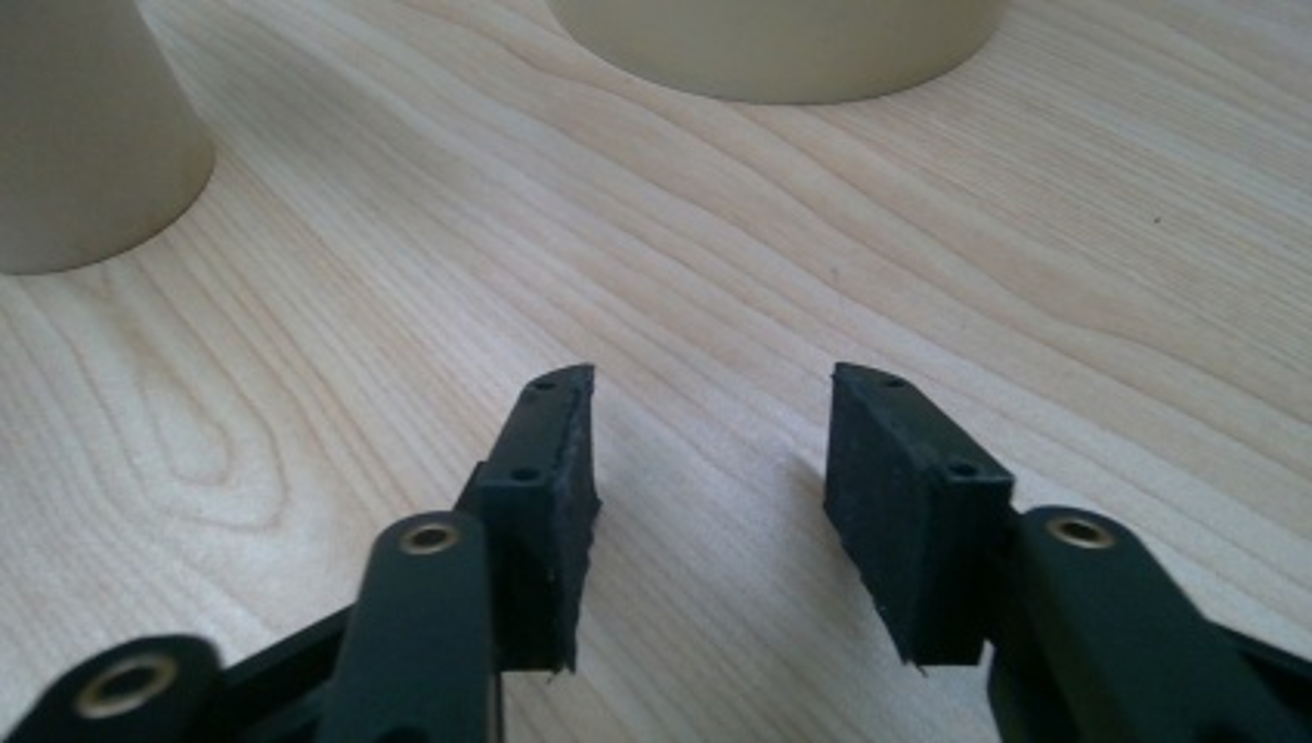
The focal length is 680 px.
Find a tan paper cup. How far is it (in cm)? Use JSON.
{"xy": [741, 51], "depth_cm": 15.1}
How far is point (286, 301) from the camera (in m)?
0.131
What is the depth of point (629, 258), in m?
0.136
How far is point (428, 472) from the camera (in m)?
0.112
